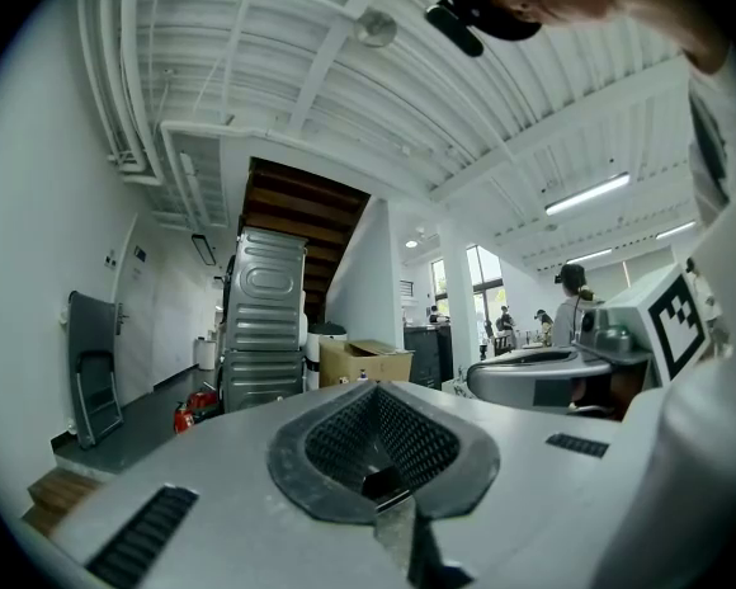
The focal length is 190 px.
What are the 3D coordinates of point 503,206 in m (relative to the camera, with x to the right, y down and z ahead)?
(1.890, -1.232, 2.187)

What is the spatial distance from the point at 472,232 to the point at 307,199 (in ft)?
7.636

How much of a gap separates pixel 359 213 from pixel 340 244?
444mm

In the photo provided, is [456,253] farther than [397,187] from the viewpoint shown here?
Yes

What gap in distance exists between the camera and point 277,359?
1128mm

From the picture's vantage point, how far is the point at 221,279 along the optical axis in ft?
11.980

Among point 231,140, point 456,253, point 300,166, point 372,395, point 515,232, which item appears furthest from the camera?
point 515,232

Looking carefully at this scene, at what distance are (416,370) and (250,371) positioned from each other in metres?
1.439

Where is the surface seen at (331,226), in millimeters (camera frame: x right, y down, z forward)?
(-428, -801, 2157)

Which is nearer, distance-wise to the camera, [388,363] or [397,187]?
[388,363]

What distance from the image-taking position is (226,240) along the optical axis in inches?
98.92

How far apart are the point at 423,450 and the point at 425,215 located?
2.373m

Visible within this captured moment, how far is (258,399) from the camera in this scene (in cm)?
100.9

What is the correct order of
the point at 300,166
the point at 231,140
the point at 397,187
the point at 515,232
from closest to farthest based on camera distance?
the point at 231,140
the point at 300,166
the point at 397,187
the point at 515,232

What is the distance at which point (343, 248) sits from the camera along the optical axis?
232.1 centimetres

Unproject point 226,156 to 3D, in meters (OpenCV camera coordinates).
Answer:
(-1.158, -1.111, 1.138)

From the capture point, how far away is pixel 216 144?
1179mm

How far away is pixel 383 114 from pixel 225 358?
2.044m

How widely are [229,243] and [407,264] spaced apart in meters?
4.046

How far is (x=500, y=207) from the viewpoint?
2.226 m

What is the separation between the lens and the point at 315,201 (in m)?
1.893

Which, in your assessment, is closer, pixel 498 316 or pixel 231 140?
pixel 231 140

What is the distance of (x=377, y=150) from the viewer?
4.941ft
